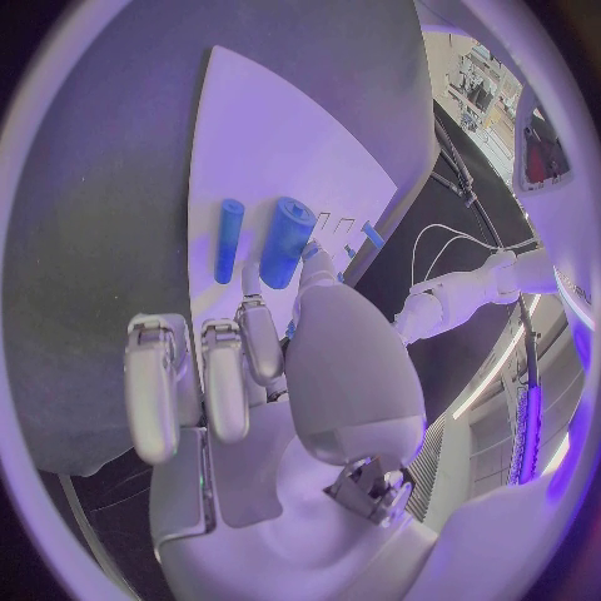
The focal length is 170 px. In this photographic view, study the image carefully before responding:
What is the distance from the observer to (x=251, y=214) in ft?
0.373

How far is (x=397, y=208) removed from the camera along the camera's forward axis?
411 millimetres

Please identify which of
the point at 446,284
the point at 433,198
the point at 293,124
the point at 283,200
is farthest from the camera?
the point at 433,198

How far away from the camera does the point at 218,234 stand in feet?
0.319

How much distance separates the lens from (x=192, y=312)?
135 mm

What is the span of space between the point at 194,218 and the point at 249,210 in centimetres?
3.9

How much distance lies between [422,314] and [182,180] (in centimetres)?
42.8

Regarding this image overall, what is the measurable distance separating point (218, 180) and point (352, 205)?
0.593ft

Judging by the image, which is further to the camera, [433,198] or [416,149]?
[433,198]

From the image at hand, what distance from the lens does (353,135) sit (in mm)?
120

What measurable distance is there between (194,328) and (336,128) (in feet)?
0.628

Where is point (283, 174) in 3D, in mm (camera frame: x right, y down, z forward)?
(-8, -71, 108)

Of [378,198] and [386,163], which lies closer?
[386,163]

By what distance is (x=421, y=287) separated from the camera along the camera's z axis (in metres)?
0.345

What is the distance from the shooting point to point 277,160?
0.316 ft

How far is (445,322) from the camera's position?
0.981ft

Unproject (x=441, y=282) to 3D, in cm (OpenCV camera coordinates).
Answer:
(35.3, -3.4, 31.7)

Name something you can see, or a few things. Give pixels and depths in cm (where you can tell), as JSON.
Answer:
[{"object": "thinner blue cylinder", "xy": [229, 239], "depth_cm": 9.7}, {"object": "thick blue cylinder", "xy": [284, 239]}]
